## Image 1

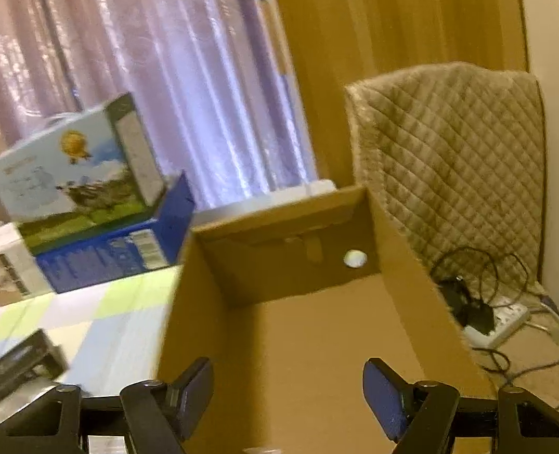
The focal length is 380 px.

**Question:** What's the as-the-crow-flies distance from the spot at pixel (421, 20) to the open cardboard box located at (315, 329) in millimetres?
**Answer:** 602

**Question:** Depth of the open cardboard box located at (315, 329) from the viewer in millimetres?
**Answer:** 443

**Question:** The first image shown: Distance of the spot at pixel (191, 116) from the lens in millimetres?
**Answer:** 1538

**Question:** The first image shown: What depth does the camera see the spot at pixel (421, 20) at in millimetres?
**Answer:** 640

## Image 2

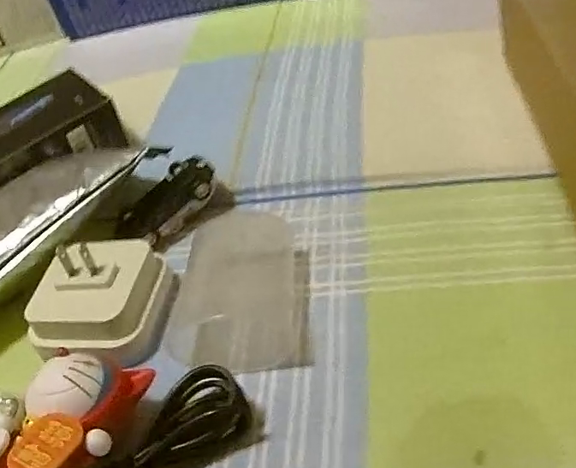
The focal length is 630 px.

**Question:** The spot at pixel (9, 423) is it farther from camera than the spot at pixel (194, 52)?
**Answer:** No

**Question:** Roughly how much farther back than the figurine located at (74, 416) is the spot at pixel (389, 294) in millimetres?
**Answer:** 70

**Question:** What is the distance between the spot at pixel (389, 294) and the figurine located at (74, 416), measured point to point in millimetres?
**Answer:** 150

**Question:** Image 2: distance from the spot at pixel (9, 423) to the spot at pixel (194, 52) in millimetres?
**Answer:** 362

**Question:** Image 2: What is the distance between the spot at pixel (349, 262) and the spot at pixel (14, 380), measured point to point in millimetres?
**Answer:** 177

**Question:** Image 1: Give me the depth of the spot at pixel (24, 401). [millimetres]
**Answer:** 380

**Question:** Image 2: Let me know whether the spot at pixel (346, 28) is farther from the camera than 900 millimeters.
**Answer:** No

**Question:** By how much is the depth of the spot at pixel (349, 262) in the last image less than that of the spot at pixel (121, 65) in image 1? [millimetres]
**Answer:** 1110

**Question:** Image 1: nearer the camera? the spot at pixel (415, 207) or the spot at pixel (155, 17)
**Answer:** spot at pixel (415, 207)

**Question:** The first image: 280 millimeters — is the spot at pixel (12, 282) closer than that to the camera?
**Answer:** No

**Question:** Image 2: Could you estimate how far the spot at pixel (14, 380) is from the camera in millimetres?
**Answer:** 295

